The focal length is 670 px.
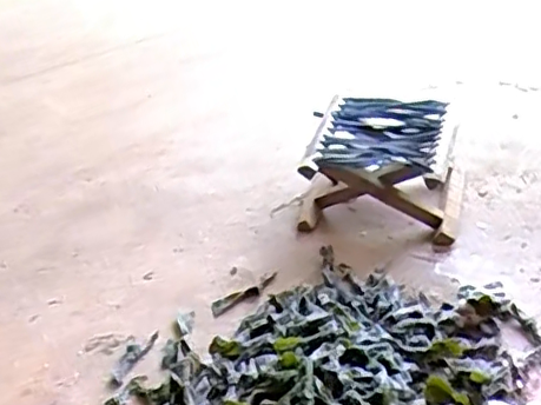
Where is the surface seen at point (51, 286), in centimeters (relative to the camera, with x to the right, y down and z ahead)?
(-34.4, 13.2, 105.9)

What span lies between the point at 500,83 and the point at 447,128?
0.525m

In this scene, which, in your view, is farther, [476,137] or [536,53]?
[536,53]

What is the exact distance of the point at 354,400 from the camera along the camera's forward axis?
0.706 m

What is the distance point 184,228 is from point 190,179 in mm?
154

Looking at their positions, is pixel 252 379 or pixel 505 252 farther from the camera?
pixel 505 252

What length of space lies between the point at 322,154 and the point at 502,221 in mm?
322

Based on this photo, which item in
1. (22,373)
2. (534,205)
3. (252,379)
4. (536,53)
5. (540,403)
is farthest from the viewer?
(536,53)

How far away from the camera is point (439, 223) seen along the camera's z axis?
1.090m

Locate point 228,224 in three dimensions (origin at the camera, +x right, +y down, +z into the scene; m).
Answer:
(-0.074, 0.038, 1.175)

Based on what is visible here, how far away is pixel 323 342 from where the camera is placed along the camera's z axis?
0.782m

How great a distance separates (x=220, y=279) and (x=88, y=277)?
214 millimetres

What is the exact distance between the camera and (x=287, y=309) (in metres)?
0.945

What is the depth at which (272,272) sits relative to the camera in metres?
1.046

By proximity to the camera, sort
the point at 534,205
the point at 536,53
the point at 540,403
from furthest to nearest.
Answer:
the point at 536,53 → the point at 534,205 → the point at 540,403

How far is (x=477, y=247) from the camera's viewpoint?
1.058 metres

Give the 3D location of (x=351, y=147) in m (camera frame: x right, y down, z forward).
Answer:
(0.131, -0.088, 1.080)

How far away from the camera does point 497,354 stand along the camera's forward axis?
84.9 cm

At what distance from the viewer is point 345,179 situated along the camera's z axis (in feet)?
3.575

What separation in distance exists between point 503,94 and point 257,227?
27.44 inches

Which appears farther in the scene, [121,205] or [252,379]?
[121,205]

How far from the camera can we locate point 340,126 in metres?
1.142

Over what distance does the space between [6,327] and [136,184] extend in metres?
0.400
